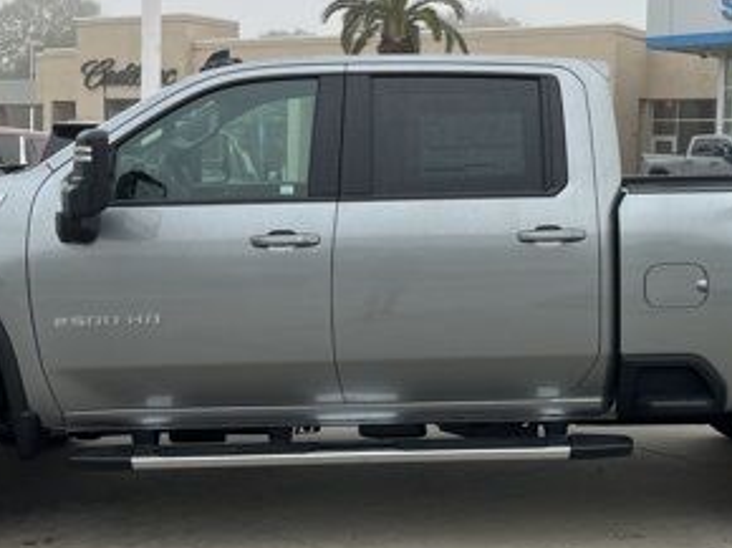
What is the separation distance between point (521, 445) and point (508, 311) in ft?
1.73

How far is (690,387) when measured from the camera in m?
5.35

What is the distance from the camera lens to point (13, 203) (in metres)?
5.28

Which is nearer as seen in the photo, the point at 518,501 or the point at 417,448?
the point at 417,448

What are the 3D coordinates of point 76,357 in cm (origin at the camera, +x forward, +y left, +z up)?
(526, 111, -32)

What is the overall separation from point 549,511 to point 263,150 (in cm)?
209

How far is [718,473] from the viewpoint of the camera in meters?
6.68

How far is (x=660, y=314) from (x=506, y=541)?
1163 millimetres

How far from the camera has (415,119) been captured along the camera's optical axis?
17.7ft

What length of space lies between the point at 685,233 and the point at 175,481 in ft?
9.40

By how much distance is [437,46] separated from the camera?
159ft

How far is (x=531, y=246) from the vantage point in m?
5.17

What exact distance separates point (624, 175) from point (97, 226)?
2.10 metres

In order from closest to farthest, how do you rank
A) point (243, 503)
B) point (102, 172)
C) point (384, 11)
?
point (102, 172)
point (243, 503)
point (384, 11)

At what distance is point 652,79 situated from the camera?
4876 centimetres

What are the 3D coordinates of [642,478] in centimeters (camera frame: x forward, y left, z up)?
(661, -137, -101)

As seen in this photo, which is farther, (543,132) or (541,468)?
(541,468)

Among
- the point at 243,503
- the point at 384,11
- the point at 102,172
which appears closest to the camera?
the point at 102,172

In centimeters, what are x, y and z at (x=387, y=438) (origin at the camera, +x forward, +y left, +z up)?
(553, -9, -67)

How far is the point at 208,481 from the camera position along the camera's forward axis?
6641 millimetres

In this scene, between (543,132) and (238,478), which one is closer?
(543,132)

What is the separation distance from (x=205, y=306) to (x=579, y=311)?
1.44 meters

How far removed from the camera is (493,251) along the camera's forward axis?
17.0ft
